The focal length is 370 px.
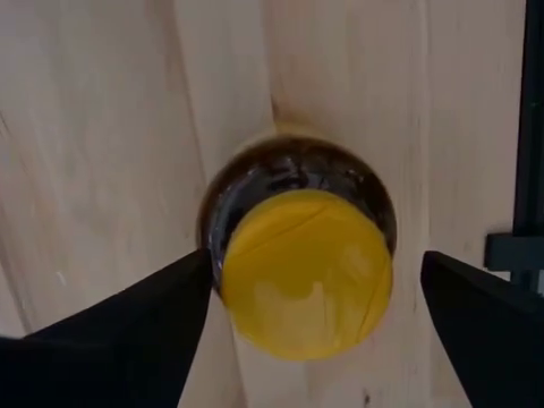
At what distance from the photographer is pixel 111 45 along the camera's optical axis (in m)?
0.208

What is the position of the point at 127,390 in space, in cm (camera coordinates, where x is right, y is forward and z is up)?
(-2.4, 6.2, -3.1)

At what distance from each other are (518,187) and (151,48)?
24.4cm

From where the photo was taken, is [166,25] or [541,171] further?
[541,171]

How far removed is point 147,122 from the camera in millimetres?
219

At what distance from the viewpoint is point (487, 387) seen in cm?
7.6

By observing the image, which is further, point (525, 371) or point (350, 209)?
point (350, 209)

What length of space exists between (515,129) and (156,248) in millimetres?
241

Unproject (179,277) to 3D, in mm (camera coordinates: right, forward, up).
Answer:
(-21, 86, -17)

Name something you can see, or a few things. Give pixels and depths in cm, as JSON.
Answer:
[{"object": "yellow lid", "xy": [305, 272], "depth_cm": 9.3}]

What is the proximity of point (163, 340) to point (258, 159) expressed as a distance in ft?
0.218

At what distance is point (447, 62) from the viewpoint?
0.696 feet

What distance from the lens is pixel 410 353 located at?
26.6 centimetres

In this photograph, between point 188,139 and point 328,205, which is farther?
point 188,139

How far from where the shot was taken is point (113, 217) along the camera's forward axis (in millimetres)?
234

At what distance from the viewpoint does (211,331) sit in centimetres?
25.7

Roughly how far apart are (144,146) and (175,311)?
0.164 metres

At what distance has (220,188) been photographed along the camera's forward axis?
12.7cm
